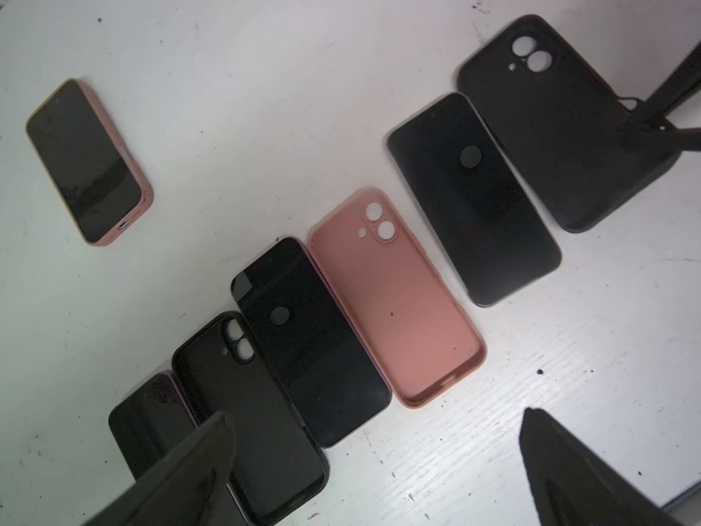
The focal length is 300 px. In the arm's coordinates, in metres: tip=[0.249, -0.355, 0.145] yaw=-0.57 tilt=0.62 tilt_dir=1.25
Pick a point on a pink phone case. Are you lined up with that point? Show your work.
Pink phone case: pixel (422, 338)
Going straight down, the gripper lands at: (407, 355)
Offset right in the image ~ 0.012 m
Offset up in the image ~ 0.011 m
Image right, in the arm's axes = (cos(yaw), sin(yaw)) = (cos(-0.57), sin(-0.57)) = (0.842, -0.540)
Image up, in the arm's axes = (-sin(yaw), cos(yaw)) = (0.540, 0.842)
Move = offset right * image right + offset up * image up = 0.012 * (0.842, -0.540) + 0.011 * (0.540, 0.842) = (0.016, 0.003) m
Goal = tip + move = (0.249, -0.355) + (0.016, 0.003) = (0.265, -0.352) m
Distance to move = sqrt(0.016**2 + 0.003**2) = 0.016 m
Lined up (within 0.02 m)? 0.016 < 0.02, so yes
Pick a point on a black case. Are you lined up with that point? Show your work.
Black case: pixel (553, 114)
Going straight down, the gripper lands at: (407, 355)
Offset right in the image ~ 0.114 m
Offset up in the image ~ 0.167 m
Image right, in the arm's axes = (cos(yaw), sin(yaw)) = (cos(-0.57), sin(-0.57)) = (0.842, -0.540)
Image up, in the arm's axes = (-sin(yaw), cos(yaw)) = (0.540, 0.842)
Move = offset right * image right + offset up * image up = 0.114 * (0.842, -0.540) + 0.167 * (0.540, 0.842) = (0.186, 0.079) m
Goal = tip + move = (0.249, -0.355) + (0.186, 0.079) = (0.435, -0.276) m
Distance to move = sqrt(0.186**2 + 0.079**2) = 0.202 m
Lined up (within 0.02 m)? 0.202 >= 0.02, so no
